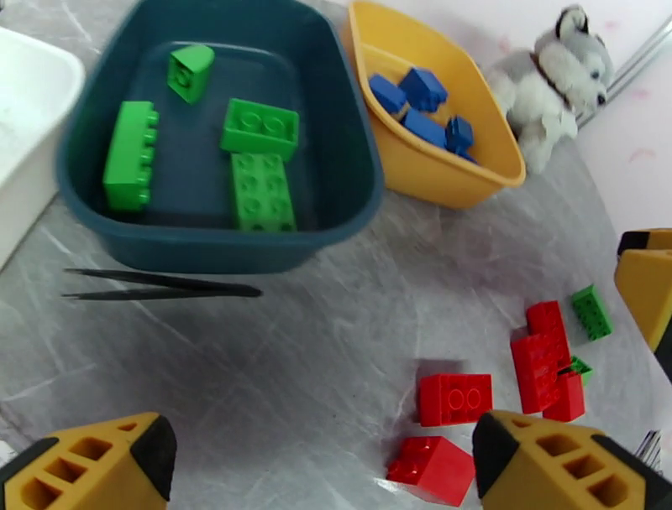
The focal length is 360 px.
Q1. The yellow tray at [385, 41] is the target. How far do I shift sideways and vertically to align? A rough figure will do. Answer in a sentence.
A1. In the plane at right angles to the fingers, the tool must move to align with the yellow tray at [385, 41] by 0.07 m to the right and 0.15 m up.

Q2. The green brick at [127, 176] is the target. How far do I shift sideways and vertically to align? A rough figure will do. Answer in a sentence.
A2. In the plane at right angles to the fingers, the tool must move to align with the green brick at [127, 176] by 0.10 m to the left and 0.05 m up.

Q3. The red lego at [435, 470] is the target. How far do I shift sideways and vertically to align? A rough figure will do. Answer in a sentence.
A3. In the plane at right angles to the fingers, the tool must move to align with the red lego at [435, 470] by 0.06 m to the right and 0.09 m down.

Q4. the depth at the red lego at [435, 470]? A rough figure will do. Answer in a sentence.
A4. In this image, the depth of the red lego at [435, 470] is roughly 0.16 m.

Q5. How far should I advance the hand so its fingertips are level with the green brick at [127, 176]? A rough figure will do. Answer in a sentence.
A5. The axial distance from the jaws to the green brick at [127, 176] is 0.10 m.

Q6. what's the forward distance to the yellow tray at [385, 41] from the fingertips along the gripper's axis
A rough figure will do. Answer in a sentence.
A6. The forward offset of the yellow tray at [385, 41] from the gripper's fingertips along the gripper's axis is 0.37 m.

